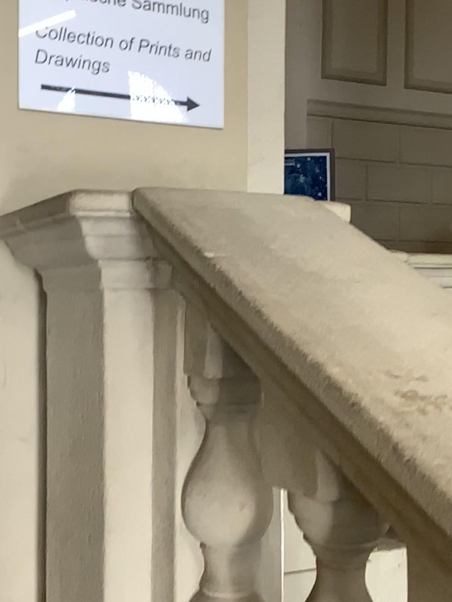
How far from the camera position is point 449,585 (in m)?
0.76

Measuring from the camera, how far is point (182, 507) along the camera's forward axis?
128 centimetres

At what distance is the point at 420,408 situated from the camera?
793 millimetres

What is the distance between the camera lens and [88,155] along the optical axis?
172cm

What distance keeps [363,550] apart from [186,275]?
1.22 feet

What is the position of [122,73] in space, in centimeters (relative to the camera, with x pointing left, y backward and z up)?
(20, -177, 44)

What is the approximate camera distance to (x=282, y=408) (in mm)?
1031

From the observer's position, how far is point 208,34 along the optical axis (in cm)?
185

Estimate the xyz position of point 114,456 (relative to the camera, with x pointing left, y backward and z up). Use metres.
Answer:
(0.17, -1.38, -0.23)

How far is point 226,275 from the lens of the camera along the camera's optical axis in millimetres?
1009

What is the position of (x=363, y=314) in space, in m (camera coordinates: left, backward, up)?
(-0.14, -0.96, -0.01)

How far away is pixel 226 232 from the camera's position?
1.12 metres

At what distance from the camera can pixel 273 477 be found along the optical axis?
1066mm
